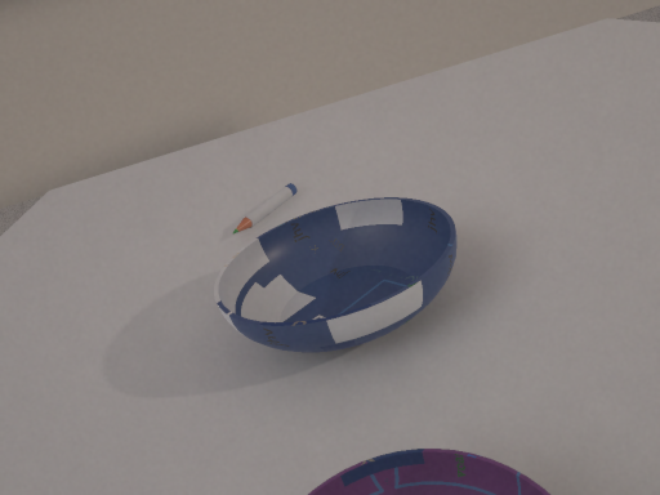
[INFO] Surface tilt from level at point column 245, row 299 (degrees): 51
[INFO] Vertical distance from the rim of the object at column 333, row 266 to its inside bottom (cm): 3.6
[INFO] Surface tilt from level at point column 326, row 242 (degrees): 49
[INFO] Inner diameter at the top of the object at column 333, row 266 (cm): 13.8
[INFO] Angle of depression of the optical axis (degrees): 25
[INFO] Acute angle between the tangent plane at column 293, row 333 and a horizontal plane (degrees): 83
